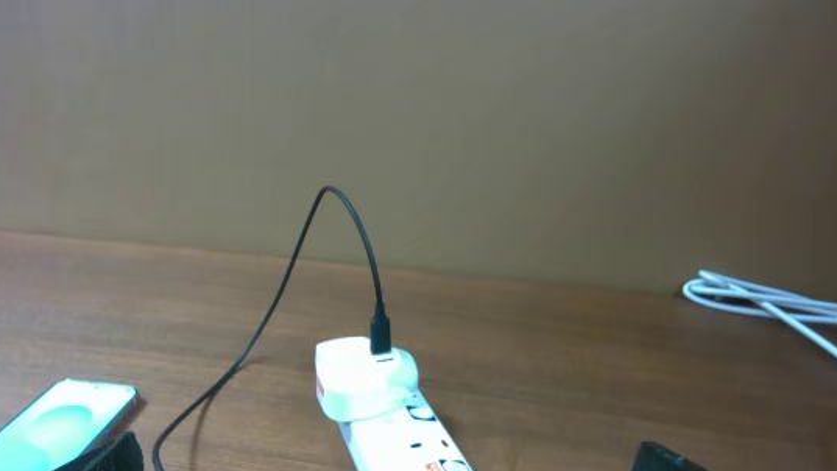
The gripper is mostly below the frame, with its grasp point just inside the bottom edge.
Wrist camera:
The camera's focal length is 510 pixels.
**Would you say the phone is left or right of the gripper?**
left

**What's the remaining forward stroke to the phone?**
221 millimetres

